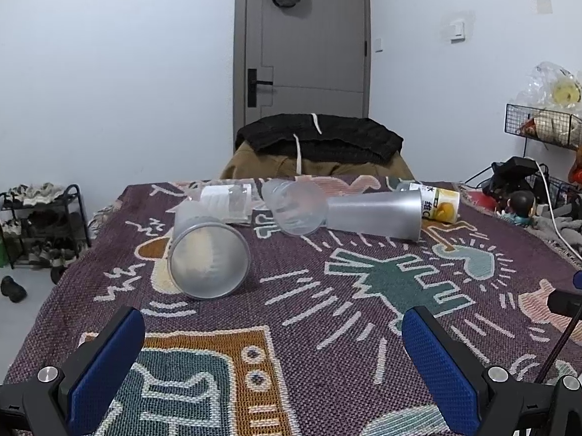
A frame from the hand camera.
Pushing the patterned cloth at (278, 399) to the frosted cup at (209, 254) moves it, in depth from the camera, farther
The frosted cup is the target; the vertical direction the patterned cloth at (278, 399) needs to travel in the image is up.
